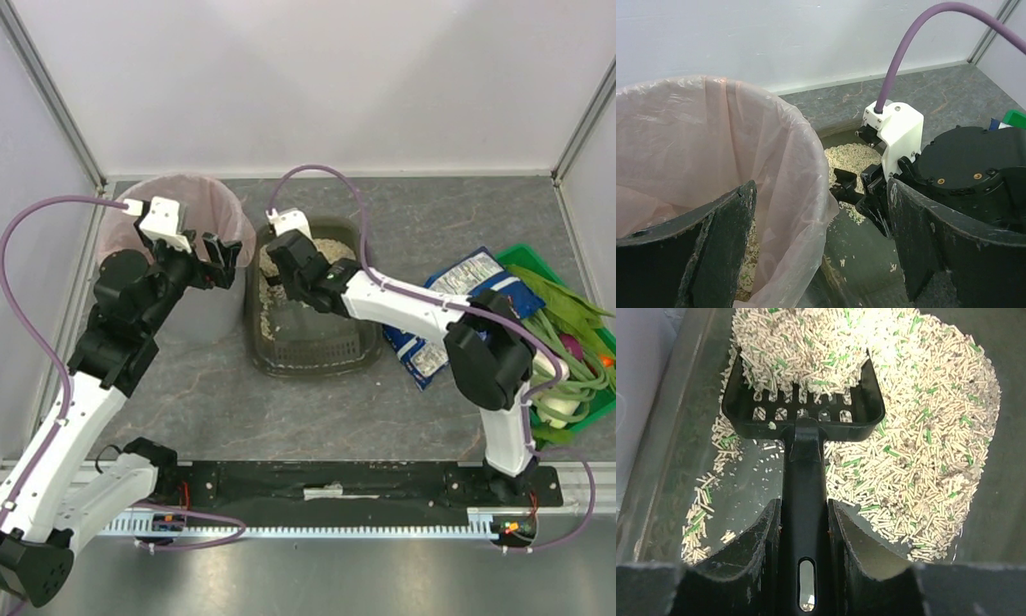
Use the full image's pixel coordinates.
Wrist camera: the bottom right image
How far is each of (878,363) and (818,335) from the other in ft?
0.18

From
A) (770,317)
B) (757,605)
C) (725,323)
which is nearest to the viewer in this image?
(757,605)

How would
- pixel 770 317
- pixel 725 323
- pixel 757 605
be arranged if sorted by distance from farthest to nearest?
pixel 725 323 → pixel 770 317 → pixel 757 605

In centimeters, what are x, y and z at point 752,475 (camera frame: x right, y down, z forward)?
(-5.5, 1.1, 24.2)

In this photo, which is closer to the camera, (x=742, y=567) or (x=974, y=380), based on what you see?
(x=742, y=567)

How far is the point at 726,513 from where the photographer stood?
0.786ft

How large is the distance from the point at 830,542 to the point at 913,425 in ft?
0.52

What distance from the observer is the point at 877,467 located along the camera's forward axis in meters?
0.25

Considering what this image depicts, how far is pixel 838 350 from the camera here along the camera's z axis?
21.1cm

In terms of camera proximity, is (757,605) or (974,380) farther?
(974,380)

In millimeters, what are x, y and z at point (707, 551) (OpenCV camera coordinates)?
(-91, 71, 237)

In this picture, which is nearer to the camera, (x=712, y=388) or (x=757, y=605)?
(x=757, y=605)

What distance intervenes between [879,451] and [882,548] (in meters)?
0.16

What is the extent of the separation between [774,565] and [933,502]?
0.600ft

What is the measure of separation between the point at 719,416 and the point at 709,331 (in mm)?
67

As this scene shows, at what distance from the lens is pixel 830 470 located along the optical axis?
0.24m

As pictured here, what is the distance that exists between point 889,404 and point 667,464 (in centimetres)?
18.2

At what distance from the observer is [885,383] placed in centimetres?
24.2

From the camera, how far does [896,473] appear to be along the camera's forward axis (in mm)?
249

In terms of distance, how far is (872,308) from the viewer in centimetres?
23.3

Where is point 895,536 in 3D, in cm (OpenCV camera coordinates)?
(6.1, 6.1, 24.9)

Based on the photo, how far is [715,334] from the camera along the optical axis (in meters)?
0.24

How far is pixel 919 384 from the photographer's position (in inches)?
9.73
